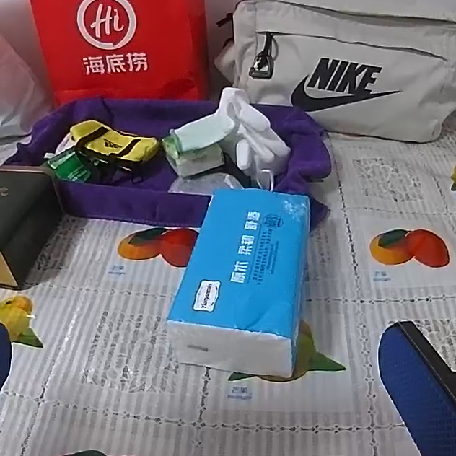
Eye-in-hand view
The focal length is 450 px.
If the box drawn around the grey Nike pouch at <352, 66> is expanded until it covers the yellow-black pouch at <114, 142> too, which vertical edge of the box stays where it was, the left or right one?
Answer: right
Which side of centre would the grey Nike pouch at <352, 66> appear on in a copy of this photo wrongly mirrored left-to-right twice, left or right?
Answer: right
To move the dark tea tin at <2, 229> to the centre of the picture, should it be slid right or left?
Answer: right
